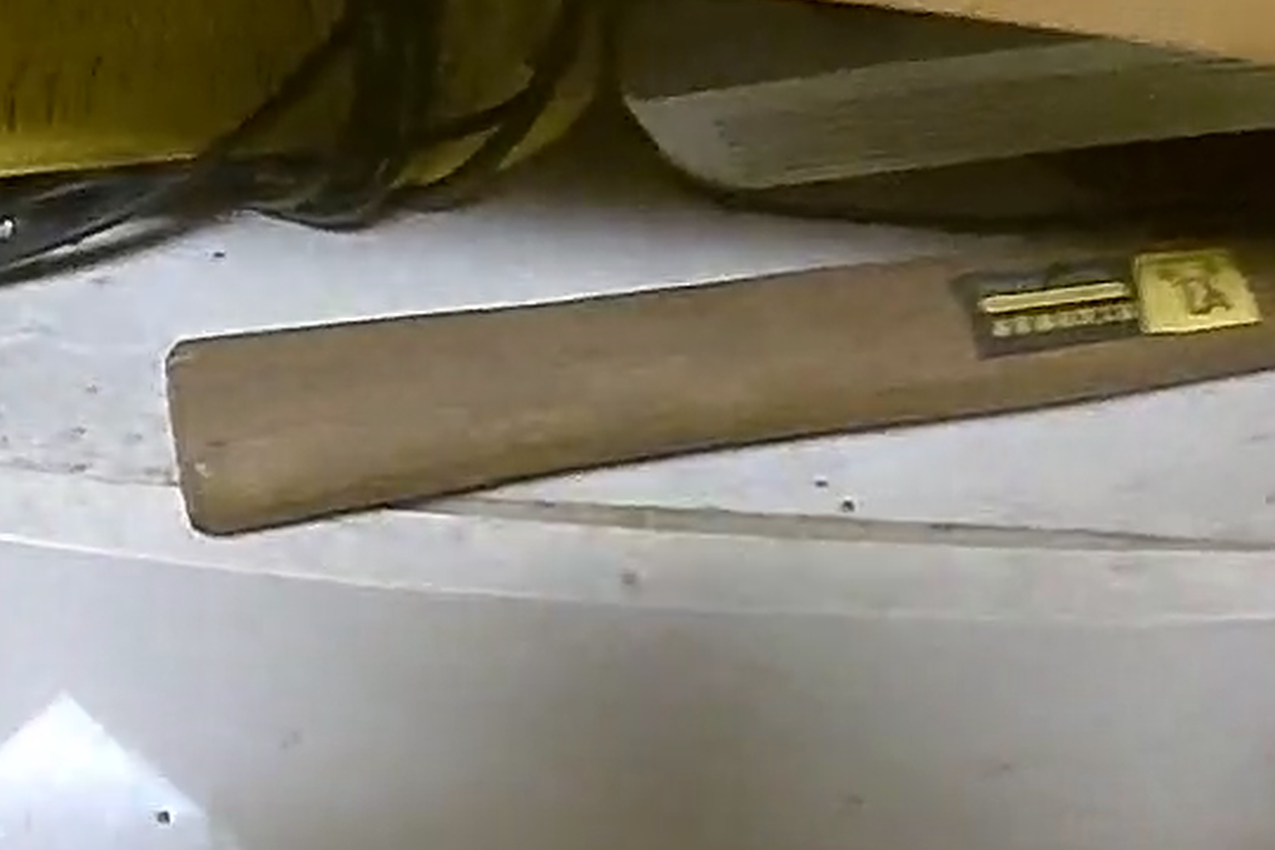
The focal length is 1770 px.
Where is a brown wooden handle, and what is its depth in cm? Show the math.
Position in the image: (454, 400)
Edge pixels: (840, 268), (863, 427)
Size in pixels = √((863 - 840)² + (427 - 268)²) = 161 px
Physical size ≈ 2.8 cm
Depth = focal length × physical size / size in pixels = 1770 × 2.8 / 161 = 30.8 cm
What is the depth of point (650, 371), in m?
0.289
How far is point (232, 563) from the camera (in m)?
0.282
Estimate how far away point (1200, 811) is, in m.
0.358
